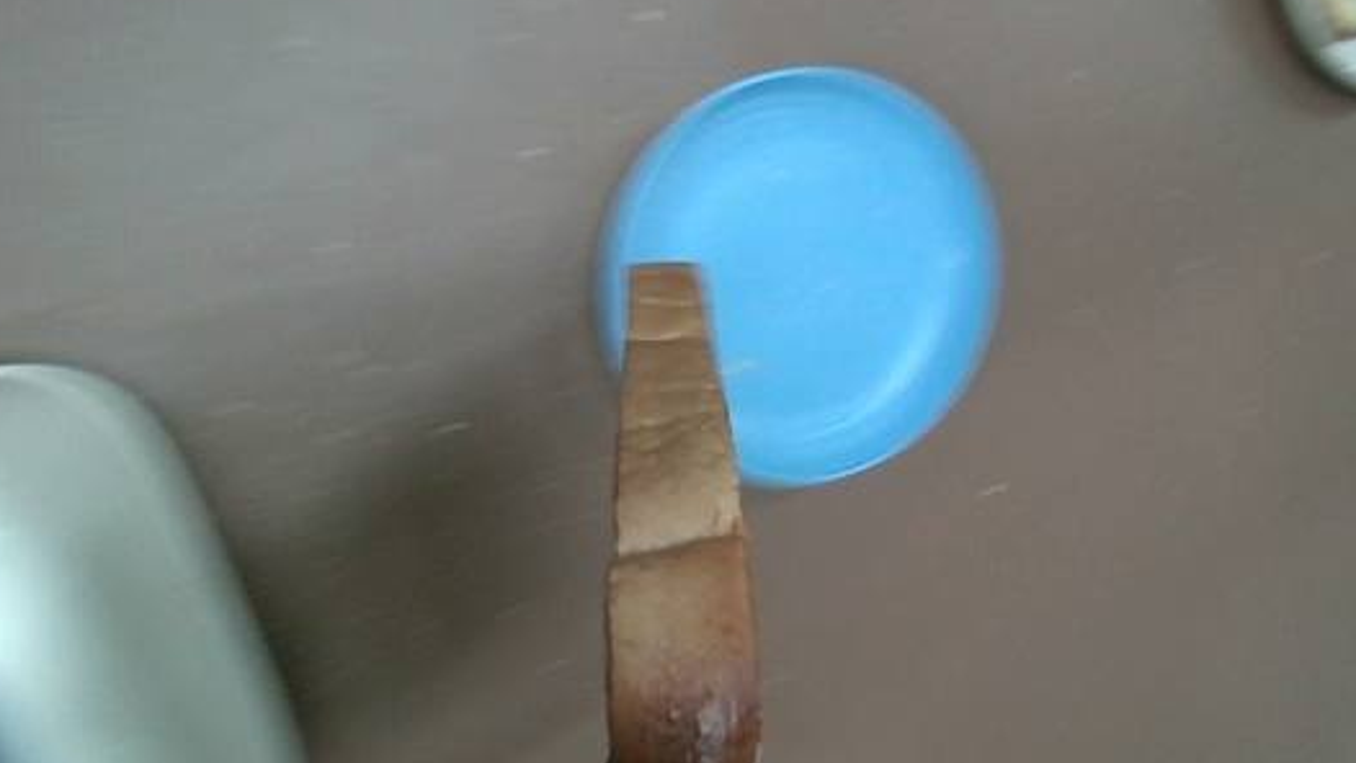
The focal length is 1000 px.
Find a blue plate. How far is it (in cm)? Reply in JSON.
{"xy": [826, 197], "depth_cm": 49.2}
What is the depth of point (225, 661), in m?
0.39
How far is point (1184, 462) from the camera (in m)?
0.62
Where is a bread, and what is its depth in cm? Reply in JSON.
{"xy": [681, 661], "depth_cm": 12.3}
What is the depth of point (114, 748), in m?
0.28
